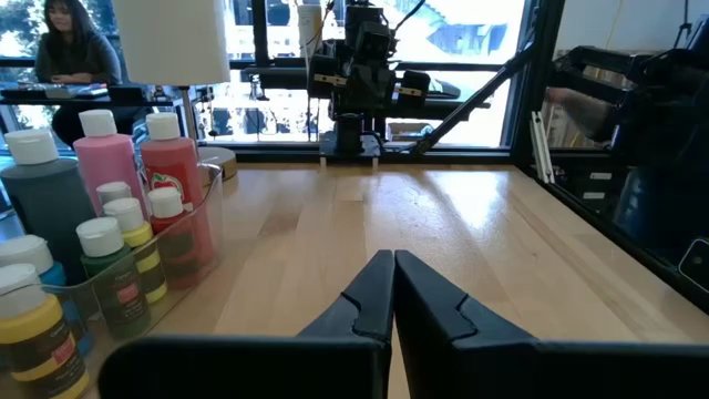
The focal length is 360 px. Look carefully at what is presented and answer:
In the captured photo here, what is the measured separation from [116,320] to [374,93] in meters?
0.418

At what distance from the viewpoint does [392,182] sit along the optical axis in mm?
659

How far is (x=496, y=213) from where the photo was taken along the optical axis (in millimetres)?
547

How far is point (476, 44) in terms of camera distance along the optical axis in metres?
3.347

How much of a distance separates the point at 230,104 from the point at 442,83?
5.385 feet

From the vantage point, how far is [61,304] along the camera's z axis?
0.238m

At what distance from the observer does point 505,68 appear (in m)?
0.689

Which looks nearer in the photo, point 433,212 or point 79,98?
point 433,212

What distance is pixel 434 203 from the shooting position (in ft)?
1.881

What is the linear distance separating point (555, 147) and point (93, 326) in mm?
869

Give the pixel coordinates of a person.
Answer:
(72,50)

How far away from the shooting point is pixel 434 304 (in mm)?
71

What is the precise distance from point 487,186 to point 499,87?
0.701 feet

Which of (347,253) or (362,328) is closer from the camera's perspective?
(362,328)

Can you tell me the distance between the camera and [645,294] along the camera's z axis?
1.223 feet

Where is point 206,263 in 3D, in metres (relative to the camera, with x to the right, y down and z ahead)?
(-0.168, 0.067, 0.398)

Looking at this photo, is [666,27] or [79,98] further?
[666,27]

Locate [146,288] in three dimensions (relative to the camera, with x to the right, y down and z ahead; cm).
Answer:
(-18.7, 7.6, 31.6)
